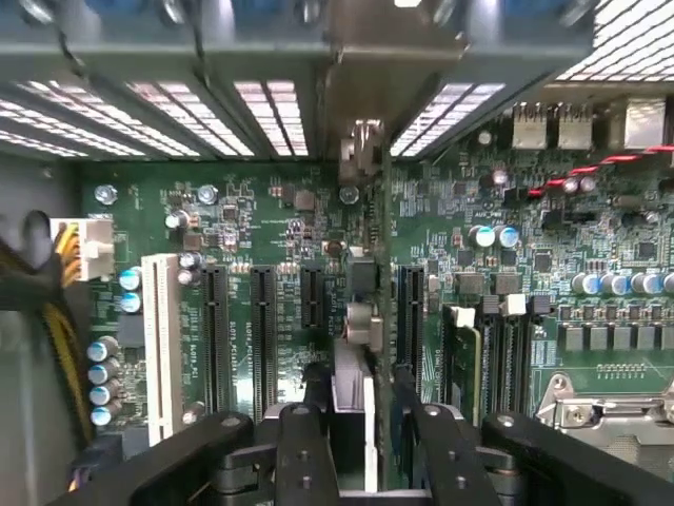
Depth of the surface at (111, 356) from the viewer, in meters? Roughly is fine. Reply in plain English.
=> The distance between the lens and the surface at (111, 356) is 0.17 meters.
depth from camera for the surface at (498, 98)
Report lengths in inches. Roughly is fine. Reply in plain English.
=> The surface at (498, 98) lies at roughly 3 inches from the camera.
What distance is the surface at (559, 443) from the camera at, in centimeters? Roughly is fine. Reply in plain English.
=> From the viewpoint of this photo, the surface at (559, 443) is 9 centimeters away.
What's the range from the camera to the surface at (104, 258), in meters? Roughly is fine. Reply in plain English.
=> The surface at (104, 258) lies at roughly 0.16 meters from the camera.
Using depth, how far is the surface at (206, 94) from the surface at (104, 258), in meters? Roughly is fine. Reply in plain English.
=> From the surface at (206, 94) to the surface at (104, 258) it is 0.11 meters.
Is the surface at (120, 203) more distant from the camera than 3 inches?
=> Yes.
